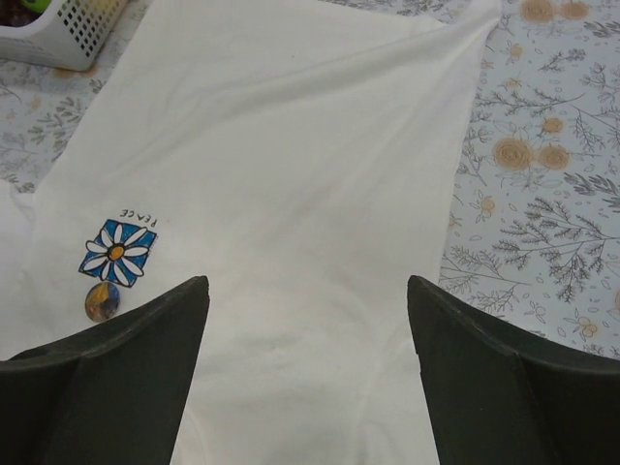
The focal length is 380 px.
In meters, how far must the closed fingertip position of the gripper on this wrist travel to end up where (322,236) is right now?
0.252

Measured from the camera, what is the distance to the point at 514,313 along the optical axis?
351 mm

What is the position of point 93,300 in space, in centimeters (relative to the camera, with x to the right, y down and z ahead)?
(-24.0, 7.1, 41.8)

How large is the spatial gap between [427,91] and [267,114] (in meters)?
0.191

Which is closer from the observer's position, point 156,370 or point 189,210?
point 156,370

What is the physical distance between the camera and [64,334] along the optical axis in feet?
1.350

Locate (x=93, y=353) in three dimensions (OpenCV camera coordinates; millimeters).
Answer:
(-43, 23, 74)

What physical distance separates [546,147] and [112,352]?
0.448 metres

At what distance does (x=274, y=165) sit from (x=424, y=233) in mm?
183

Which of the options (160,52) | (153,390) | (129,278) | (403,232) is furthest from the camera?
(160,52)

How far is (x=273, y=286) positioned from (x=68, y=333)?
0.234 meters

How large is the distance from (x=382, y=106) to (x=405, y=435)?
345mm

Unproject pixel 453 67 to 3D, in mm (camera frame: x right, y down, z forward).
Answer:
(170, -200, 446)

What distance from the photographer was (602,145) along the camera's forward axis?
1.277 ft

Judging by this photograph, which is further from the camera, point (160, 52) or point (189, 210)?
point (160, 52)

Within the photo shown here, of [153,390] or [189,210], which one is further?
[189,210]

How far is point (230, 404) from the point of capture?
0.362m

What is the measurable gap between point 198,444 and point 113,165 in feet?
1.115

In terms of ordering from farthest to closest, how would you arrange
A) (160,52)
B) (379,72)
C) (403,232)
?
(160,52) > (379,72) > (403,232)

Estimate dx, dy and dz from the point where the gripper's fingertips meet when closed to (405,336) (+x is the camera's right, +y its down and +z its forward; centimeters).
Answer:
(9.0, 7.4, 20.6)

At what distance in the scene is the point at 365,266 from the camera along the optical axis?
383mm

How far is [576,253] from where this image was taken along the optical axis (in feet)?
1.180

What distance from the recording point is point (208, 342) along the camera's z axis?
0.385m

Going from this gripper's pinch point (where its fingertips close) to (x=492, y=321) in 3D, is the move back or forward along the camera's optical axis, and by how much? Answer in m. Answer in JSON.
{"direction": "back", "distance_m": 0.052}

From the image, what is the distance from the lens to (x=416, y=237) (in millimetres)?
385

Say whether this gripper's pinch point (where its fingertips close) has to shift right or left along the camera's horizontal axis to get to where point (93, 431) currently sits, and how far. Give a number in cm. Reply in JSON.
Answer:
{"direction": "left", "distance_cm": 4.0}

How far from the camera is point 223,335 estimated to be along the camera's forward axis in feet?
1.261
